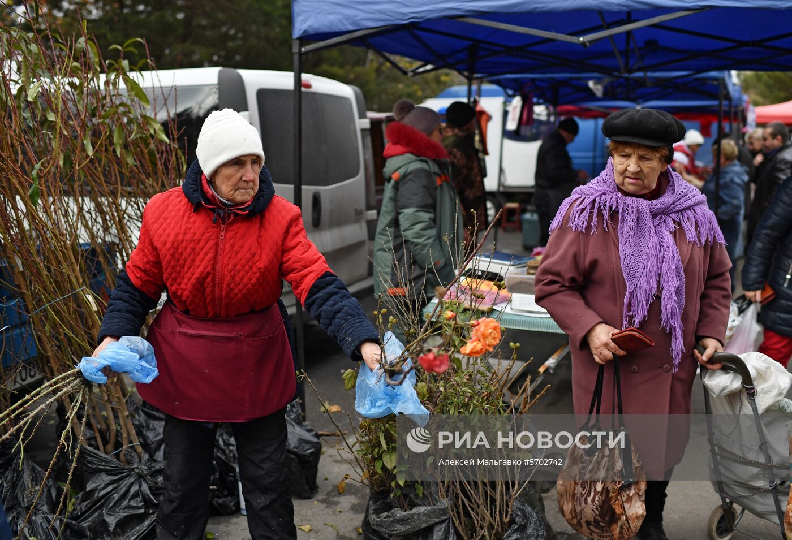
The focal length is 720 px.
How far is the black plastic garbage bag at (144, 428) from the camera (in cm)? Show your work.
Edges: (137, 395), (154, 461)
Real span ≈ 31.3 cm
Apparent span = √((154 − 137)² + (461 − 395)²) = 68 px
Distance = focal length × real span / apparent span = 720 × 31.3 / 68 = 331.4 cm
